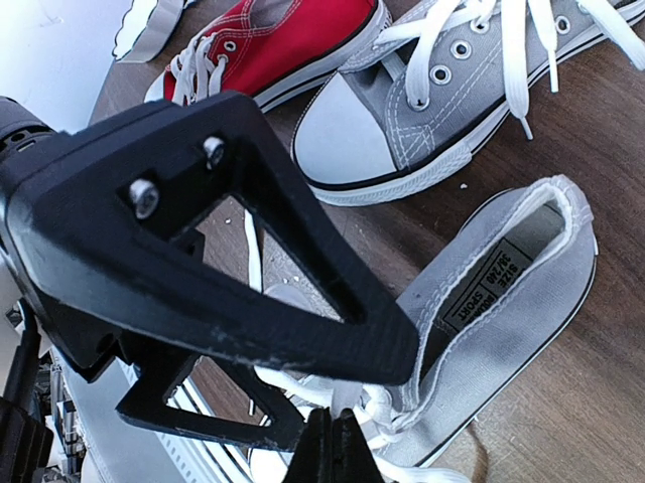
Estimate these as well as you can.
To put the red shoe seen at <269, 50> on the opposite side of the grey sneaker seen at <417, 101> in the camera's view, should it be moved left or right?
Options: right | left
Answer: right
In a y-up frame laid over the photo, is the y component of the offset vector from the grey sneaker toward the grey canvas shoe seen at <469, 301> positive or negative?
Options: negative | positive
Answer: negative
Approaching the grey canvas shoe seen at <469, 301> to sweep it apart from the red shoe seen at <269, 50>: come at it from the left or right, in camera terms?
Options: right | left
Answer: left
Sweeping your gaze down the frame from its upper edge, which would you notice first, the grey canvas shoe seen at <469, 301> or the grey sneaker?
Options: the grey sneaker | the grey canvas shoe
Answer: the grey sneaker
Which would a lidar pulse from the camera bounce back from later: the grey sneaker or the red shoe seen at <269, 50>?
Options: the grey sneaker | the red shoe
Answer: the red shoe
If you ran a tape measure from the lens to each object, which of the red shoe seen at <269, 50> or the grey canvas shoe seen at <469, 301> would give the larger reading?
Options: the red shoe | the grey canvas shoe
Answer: the red shoe
